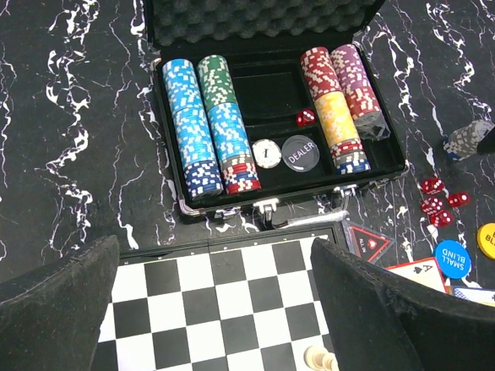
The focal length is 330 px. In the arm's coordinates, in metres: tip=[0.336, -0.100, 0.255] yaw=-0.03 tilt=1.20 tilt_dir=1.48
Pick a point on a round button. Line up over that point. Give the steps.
Round button: at (301, 151)
Going straight down, the gripper lands at: (183, 286)
Offset right in the picture ≈ 0.145 m
Offset up in the picture ≈ 0.173 m
Picture right, in the arm's axes = (cos(yaw), sin(yaw)) = (cos(-0.03), sin(-0.03)) = (1.000, -0.030)
Picture up, in the arm's axes = (-sin(yaw), cos(yaw)) = (0.030, 1.000)
Move = offset right · picture right + offset up · picture up = 0.145 · (1.000, -0.030) + 0.173 · (0.030, 1.000) = (0.150, 0.169) m
New position = tip + move = (0.336, -0.100) + (0.150, 0.169) = (0.486, 0.069) m
Distance to move = √(0.150² + 0.169²) = 0.226 m
Lined up already (within 0.02 m)? 0.226 ≥ 0.02, so no
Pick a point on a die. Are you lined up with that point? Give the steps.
Die: at (459, 199)
Going straight down, the gripper lands at: (183, 286)
Offset right in the picture ≈ 0.364 m
Offset up in the picture ≈ 0.120 m
Picture right, in the arm's axes = (cos(yaw), sin(yaw)) = (cos(-0.03), sin(-0.03)) = (1.000, -0.030)
Picture up, in the arm's axes = (-sin(yaw), cos(yaw)) = (0.030, 1.000)
Move = offset right · picture right + offset up · picture up = 0.364 · (1.000, -0.030) + 0.120 · (0.030, 1.000) = (0.368, 0.109) m
New position = tip + move = (0.336, -0.100) + (0.368, 0.109) = (0.704, 0.009) m
Distance to move = √(0.368² + 0.109²) = 0.384 m
Lined up (within 0.02 m)? 0.384 ≥ 0.02, so no
